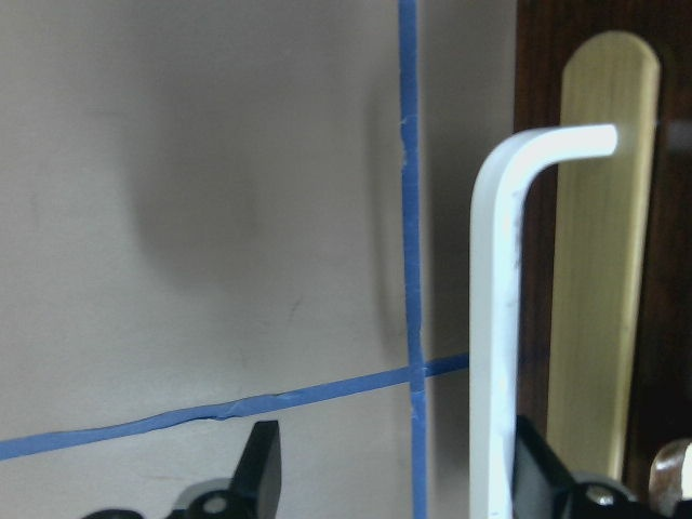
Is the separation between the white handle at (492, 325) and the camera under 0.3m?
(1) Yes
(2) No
(1) Yes
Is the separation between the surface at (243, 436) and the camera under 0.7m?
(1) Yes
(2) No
(1) Yes
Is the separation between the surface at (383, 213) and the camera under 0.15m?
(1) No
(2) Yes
(1) No
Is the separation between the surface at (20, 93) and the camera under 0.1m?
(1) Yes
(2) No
(2) No
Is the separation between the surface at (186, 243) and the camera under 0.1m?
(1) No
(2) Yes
(1) No
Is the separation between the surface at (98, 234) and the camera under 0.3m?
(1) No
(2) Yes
(2) Yes
